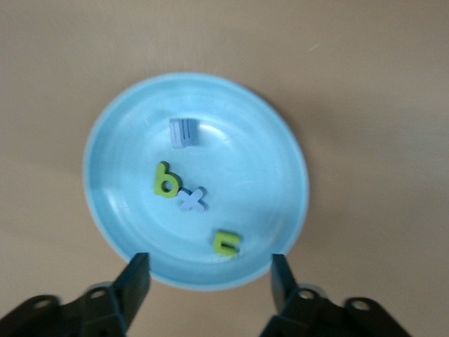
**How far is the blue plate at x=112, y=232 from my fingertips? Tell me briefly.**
Roughly 140 mm.

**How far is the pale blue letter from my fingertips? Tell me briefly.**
Roughly 123 mm.

